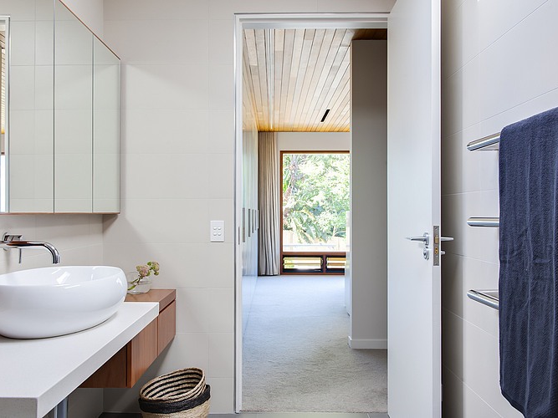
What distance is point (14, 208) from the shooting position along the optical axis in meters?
1.59

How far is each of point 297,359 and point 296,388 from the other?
60 centimetres

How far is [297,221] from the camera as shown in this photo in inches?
320

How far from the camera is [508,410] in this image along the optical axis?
143 centimetres

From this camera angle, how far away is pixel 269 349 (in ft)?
12.3

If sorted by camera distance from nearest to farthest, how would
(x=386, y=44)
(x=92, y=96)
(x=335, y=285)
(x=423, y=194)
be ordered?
(x=423, y=194)
(x=92, y=96)
(x=386, y=44)
(x=335, y=285)

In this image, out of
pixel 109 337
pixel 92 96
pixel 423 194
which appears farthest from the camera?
pixel 92 96

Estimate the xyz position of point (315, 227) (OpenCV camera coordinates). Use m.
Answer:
(0.66, 0.34, 8.12)

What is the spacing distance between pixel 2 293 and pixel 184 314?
1.31 metres

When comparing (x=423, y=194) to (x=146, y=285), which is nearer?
(x=423, y=194)

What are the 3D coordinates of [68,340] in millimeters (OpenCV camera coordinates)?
(-635, 397, 1346)

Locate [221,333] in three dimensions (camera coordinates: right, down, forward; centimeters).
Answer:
(-32, 69, 249)

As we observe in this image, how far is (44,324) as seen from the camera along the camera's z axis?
1.32 metres

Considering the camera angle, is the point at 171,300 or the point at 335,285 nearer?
the point at 171,300

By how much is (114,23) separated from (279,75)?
7.14 feet

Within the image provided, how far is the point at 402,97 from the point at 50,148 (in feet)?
5.23

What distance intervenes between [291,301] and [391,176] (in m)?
3.61

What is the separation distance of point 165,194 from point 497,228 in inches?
66.6

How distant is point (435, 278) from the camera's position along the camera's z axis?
1743 millimetres

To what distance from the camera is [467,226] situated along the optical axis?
1730mm

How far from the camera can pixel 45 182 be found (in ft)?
5.85

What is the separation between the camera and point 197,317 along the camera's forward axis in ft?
8.19

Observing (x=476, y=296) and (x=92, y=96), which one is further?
(x=92, y=96)
